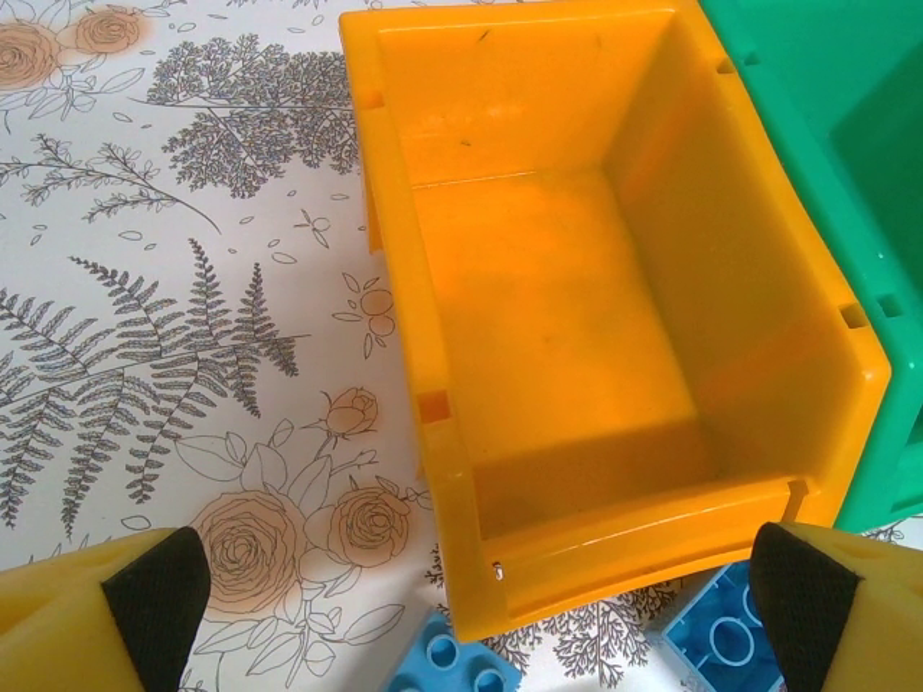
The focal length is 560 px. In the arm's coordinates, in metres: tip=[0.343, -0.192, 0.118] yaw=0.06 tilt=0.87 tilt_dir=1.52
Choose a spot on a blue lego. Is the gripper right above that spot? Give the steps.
Blue lego: at (437, 663)
Where the gripper would land: (452, 564)
Offset right in the picture ~ -0.001 m
Offset up in the picture ~ -0.025 m
Picture right, in the arm's axes = (cos(yaw), sin(yaw)) = (cos(0.06), sin(0.06)) = (0.998, 0.060)
Picture up, in the arm's axes = (-sin(yaw), cos(yaw)) = (-0.060, 0.998)
Move = offset right * picture right + offset up * picture up = -0.001 * (0.998, 0.060) + (-0.025) * (-0.060, 0.998) = (0.001, -0.025) m
New position = tip + move = (0.343, -0.192) + (0.001, -0.025) = (0.344, -0.217) m
Distance to move = sqrt(0.001**2 + (-0.025)**2) = 0.025 m
Lined up (within 0.02 m)? 0.025 >= 0.02, so no
